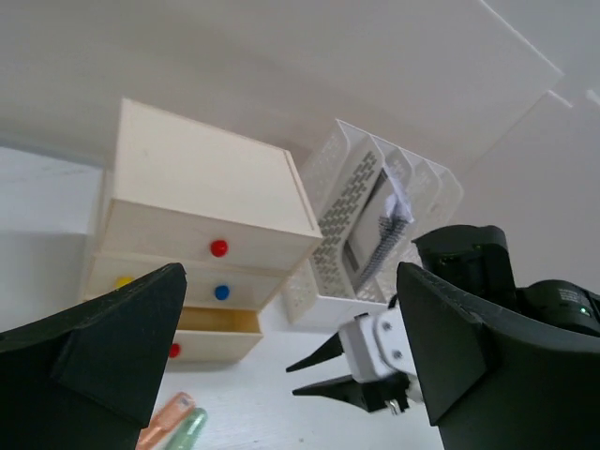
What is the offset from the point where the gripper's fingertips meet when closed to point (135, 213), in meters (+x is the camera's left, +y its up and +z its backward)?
(0.146, 0.032, -0.181)

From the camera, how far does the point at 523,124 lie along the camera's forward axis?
2.918ft

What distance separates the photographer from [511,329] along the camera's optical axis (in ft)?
0.25

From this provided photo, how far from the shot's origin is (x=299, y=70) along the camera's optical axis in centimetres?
65.1

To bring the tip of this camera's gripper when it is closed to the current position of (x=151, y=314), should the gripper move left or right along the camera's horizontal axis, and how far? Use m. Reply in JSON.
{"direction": "left", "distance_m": 0.042}

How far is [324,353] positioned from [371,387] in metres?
0.07

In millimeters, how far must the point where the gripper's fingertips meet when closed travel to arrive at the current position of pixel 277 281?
333

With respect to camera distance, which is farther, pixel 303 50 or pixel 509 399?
pixel 303 50

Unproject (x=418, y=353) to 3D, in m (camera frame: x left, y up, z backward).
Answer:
(-0.038, -0.041, -0.121)

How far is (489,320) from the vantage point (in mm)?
84

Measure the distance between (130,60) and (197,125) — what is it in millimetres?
213

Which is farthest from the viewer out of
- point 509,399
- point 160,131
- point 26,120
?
point 26,120

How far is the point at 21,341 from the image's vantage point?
0.07m

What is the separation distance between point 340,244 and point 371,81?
320mm

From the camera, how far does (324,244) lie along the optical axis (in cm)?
75.0

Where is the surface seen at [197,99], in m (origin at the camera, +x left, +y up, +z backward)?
(0.184, 0.228, -0.637)

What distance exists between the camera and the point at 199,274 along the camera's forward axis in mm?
424

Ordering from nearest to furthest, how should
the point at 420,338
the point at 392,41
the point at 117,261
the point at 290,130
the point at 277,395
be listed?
the point at 420,338, the point at 117,261, the point at 277,395, the point at 392,41, the point at 290,130

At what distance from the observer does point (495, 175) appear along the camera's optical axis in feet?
3.06

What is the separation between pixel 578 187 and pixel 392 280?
444mm

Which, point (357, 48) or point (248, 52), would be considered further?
point (357, 48)

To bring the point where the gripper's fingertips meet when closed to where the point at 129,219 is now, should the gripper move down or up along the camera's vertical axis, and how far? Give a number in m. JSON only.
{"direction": "up", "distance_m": 0.026}

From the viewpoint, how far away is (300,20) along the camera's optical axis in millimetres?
587

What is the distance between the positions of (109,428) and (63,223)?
0.55m

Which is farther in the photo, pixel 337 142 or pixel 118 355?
pixel 337 142

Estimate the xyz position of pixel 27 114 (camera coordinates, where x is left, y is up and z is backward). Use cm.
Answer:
(43.9, 18.4, -57.9)

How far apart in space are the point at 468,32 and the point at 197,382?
0.76 m
